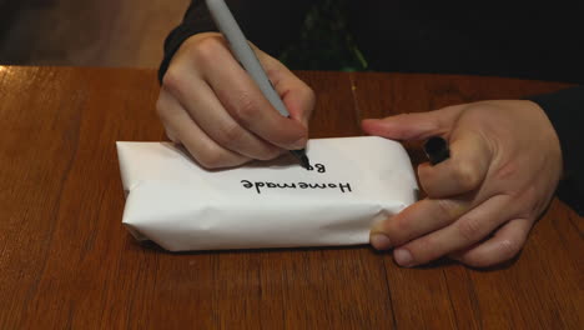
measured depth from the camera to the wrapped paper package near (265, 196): 19.2 inches.
